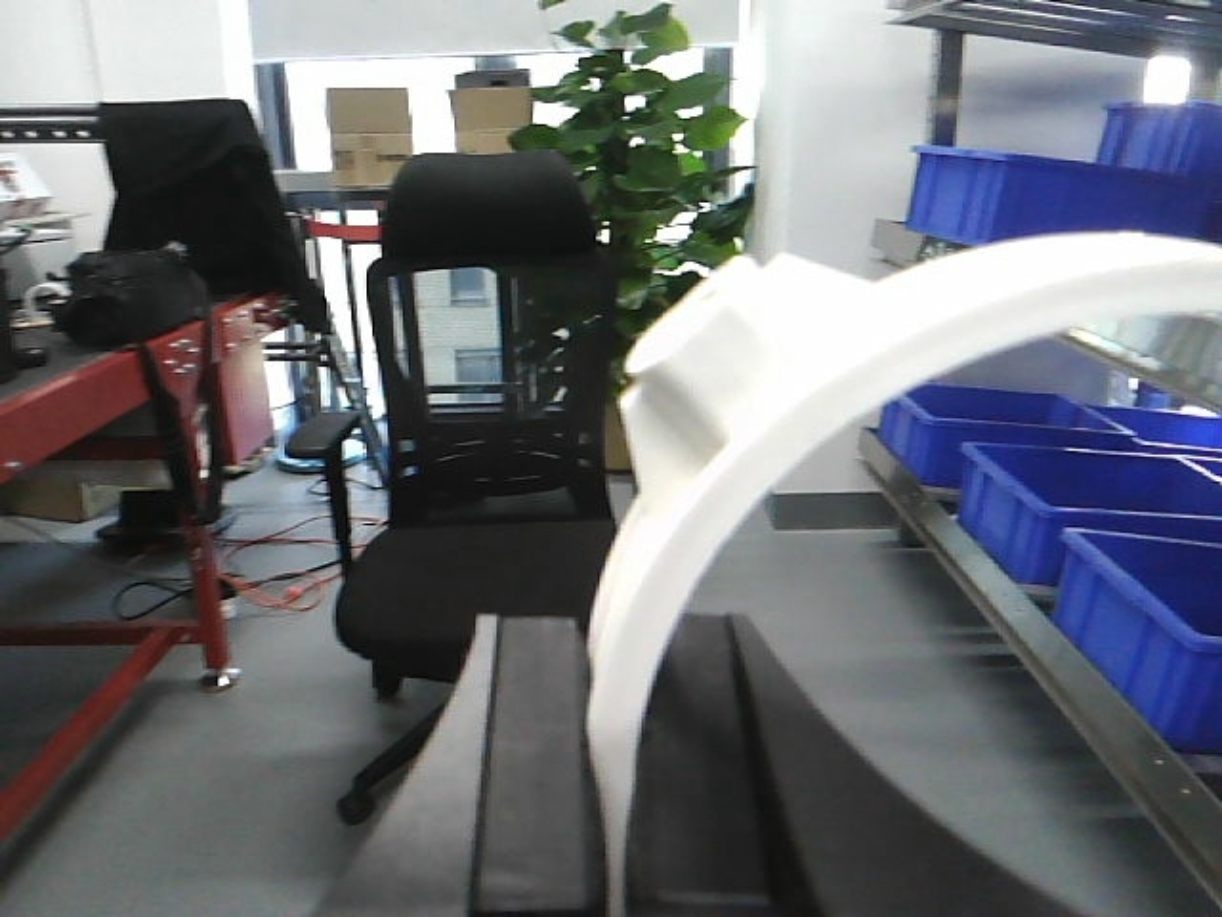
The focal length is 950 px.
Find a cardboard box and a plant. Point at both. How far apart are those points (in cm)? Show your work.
Cardboard box: pixel (503, 106), depth ≈ 278.9 cm
Plant: pixel (638, 138), depth ≈ 278.0 cm
Offset across the image ≈ 40.9 cm
Depth offset = 278.9 − 278.0 = 0.9 cm
Total distance = √(offset across the image² + depth offset²) = √(40.9² + 0.9²) = 40.9 cm
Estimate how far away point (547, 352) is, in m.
1.824
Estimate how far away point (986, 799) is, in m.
1.633
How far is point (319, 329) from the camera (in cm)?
238.4
